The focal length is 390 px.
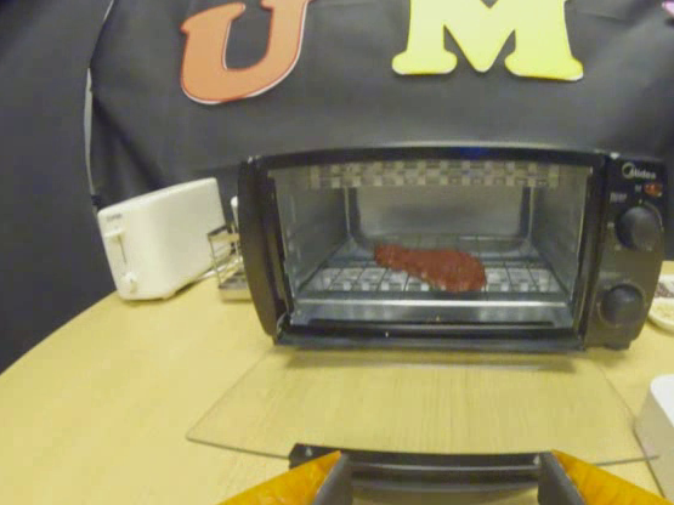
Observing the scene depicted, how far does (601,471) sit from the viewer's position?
8.7 centimetres

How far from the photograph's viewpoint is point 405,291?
1.315 ft

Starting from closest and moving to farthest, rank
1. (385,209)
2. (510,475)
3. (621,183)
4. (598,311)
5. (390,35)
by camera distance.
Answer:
(510,475) → (621,183) → (598,311) → (385,209) → (390,35)

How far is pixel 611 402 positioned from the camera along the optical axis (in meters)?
0.220

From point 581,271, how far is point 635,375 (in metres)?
0.120

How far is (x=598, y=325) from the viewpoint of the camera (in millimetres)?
265

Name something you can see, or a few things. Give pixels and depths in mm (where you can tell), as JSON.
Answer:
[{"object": "door handle", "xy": [417, 467], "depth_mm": 152}, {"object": "counter", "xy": [89, 423]}, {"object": "steak-like food", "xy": [431, 266]}, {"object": "glass door", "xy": [417, 404]}]

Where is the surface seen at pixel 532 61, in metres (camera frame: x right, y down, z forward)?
(0.322, -0.433, 0.585)

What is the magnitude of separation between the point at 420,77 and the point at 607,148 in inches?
14.97

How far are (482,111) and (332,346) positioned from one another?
545 mm

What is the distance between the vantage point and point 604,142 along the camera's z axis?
57.5cm

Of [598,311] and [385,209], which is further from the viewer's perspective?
[385,209]

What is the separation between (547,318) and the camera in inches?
12.00

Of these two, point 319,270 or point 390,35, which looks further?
point 390,35

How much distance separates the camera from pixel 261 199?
323mm

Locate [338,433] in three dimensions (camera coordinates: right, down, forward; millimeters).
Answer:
(-6, 141, 244)

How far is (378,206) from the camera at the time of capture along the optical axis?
0.524 meters

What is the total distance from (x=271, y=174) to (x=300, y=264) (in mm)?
108
